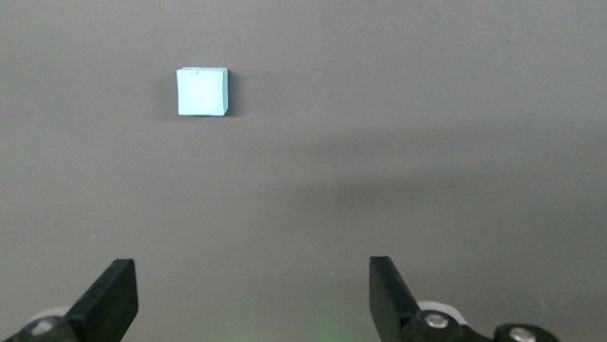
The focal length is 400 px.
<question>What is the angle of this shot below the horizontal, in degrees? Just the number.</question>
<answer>71</answer>
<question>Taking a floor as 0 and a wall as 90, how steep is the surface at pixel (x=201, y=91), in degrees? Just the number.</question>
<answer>1</answer>
